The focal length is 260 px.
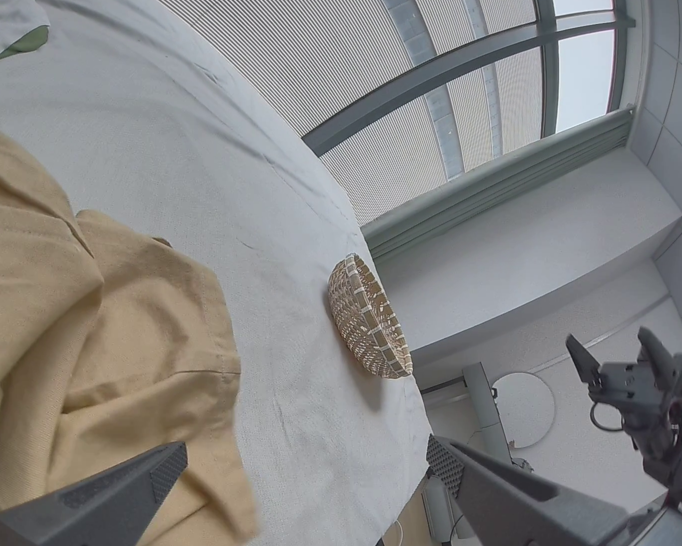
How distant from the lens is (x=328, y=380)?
36.0cm

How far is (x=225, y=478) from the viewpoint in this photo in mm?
116

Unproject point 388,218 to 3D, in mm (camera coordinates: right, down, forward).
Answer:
(333, -377, 1807)

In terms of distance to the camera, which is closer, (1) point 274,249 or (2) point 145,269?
(2) point 145,269

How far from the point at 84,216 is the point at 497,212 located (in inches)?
91.24

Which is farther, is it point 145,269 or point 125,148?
point 125,148

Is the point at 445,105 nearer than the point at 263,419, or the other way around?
the point at 263,419

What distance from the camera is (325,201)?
936mm

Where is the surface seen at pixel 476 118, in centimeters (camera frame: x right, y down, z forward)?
(82.6, -93.5, 140.0)

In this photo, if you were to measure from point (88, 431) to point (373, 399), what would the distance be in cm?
48.7

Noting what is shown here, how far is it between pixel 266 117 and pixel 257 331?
806 millimetres

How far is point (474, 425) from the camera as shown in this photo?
1.91 metres

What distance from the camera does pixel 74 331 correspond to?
0.07m

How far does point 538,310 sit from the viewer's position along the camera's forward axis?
184.7 centimetres

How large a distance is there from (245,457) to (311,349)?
0.633 feet

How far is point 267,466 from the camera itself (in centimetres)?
19.3

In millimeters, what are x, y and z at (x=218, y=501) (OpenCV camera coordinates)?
(-67, 131, 102)

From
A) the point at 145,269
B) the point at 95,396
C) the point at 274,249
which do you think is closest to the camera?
the point at 95,396

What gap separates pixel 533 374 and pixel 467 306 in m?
1.03

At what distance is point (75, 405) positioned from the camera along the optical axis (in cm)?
6.2

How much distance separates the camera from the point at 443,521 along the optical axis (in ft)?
4.76

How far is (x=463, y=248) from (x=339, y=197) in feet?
3.79

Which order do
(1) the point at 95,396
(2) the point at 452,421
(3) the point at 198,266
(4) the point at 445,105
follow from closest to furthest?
(1) the point at 95,396 < (3) the point at 198,266 < (4) the point at 445,105 < (2) the point at 452,421
